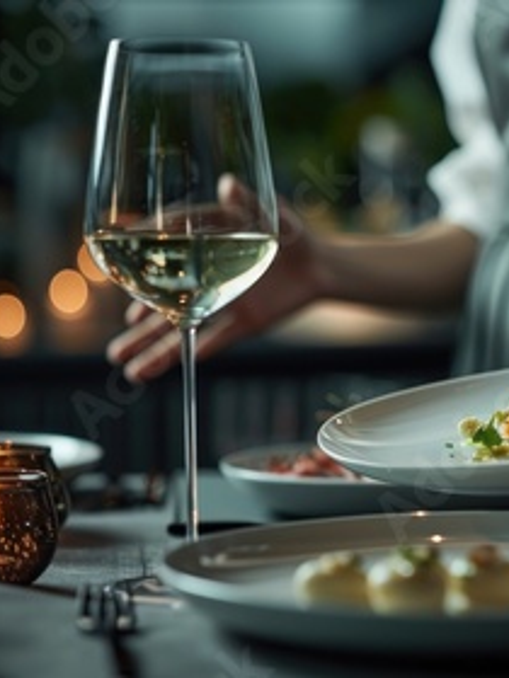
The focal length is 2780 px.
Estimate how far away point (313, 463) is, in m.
1.619
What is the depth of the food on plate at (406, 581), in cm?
107.8
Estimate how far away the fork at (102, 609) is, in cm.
116.7
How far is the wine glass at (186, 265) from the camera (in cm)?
130.4
